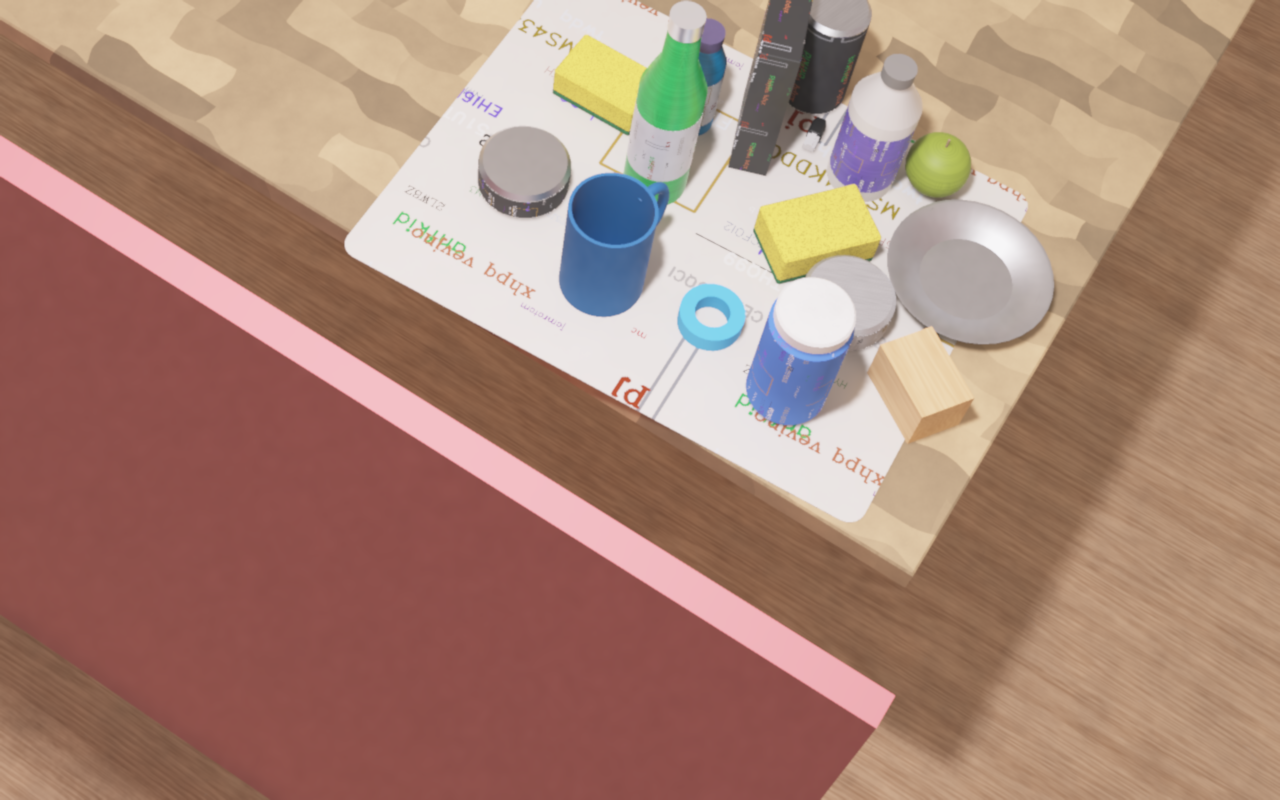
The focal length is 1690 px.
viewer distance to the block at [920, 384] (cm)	145
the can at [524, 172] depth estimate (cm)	153
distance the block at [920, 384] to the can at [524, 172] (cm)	40
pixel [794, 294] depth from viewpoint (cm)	138
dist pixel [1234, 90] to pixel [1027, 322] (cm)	122
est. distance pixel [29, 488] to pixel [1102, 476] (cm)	137
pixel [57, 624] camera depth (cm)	181
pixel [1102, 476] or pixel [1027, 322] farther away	pixel [1102, 476]
